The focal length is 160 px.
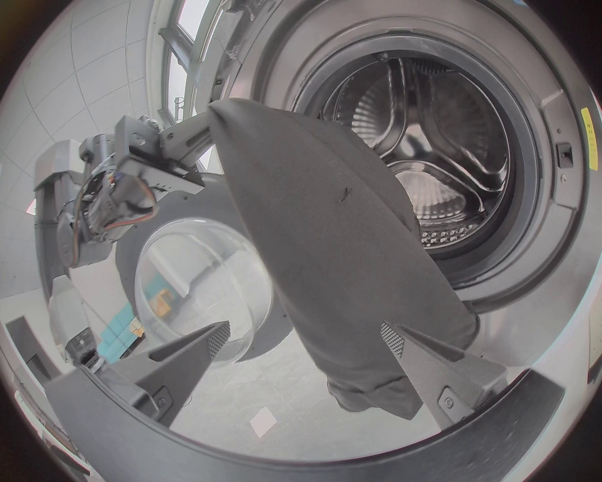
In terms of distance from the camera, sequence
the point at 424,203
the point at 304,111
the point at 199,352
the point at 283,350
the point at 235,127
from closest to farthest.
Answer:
the point at 199,352
the point at 235,127
the point at 304,111
the point at 424,203
the point at 283,350

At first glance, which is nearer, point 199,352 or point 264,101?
point 199,352

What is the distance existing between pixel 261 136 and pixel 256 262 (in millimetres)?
235

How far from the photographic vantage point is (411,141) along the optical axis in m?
0.308

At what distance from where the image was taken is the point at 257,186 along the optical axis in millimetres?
106

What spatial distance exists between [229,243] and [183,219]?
0.322ft

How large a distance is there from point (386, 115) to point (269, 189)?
1.346 ft

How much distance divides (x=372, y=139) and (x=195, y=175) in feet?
1.418

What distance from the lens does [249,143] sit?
9.8 cm

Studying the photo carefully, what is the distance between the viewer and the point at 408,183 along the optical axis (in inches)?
15.52

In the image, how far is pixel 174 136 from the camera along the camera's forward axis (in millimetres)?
99

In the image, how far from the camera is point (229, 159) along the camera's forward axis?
4.04 inches

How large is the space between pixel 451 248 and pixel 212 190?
0.414m

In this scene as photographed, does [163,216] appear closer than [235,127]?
No

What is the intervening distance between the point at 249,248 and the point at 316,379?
0.494 meters

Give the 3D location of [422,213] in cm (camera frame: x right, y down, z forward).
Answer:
(35.7, -8.1, 41.0)

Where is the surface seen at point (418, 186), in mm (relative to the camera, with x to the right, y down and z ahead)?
(324, -151, 379)

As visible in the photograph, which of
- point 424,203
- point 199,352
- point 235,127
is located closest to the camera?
point 199,352

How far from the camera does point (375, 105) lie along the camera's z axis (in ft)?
1.024

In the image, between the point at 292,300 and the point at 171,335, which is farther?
the point at 171,335

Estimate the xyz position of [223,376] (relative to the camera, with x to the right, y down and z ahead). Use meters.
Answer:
(-0.393, 0.684, 0.626)

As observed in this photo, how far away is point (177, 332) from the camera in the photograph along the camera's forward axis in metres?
0.294

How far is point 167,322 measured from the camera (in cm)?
28.6
